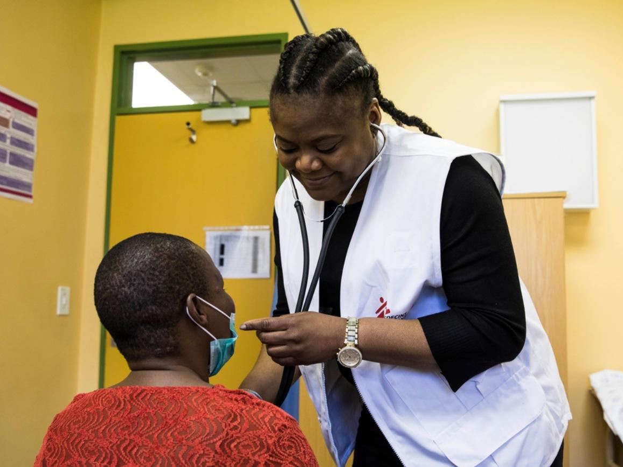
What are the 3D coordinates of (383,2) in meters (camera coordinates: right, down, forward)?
(0.32, -1.03, 2.64)

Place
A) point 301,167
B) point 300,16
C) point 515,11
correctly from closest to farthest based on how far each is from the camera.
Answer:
1. point 301,167
2. point 300,16
3. point 515,11

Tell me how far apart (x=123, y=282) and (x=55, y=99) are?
1886mm

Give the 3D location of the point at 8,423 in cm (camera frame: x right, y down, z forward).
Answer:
(-108, 68, 211)

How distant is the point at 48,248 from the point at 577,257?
7.03ft

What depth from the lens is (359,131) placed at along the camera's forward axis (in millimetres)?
929

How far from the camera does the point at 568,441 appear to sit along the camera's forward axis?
227cm

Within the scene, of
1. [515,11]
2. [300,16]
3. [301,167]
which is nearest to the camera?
[301,167]

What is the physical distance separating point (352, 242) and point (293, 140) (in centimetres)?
20

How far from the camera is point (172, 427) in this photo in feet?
2.44

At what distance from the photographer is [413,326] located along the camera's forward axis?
2.79 feet

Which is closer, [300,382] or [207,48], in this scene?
[300,382]

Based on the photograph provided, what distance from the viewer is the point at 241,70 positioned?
278 centimetres

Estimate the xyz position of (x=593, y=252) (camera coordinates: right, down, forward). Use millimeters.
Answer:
(1132, 78, 2390)

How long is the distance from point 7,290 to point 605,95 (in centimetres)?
245

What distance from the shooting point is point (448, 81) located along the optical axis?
2562mm

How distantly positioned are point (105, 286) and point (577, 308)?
203cm

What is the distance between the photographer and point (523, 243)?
2.04 metres

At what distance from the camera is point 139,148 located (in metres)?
2.72

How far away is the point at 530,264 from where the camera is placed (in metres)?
2.03

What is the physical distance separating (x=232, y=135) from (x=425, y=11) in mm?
1012

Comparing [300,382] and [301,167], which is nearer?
[301,167]

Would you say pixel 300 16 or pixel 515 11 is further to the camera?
pixel 515 11
